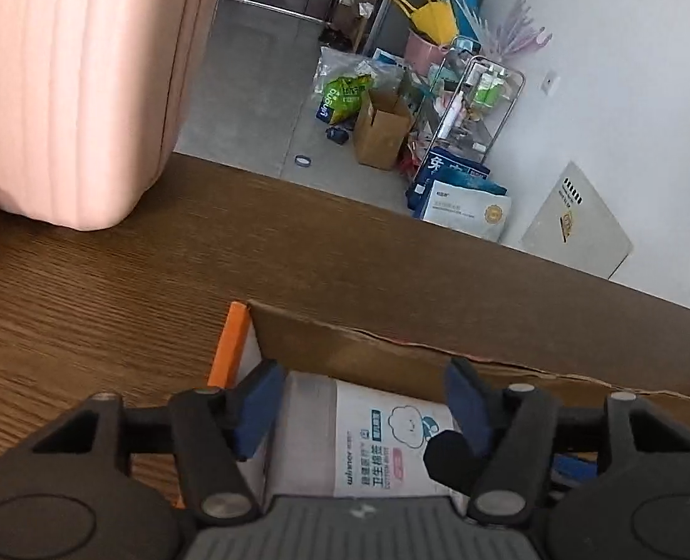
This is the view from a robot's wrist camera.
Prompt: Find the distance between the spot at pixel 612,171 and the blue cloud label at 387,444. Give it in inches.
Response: 47.2 inches.

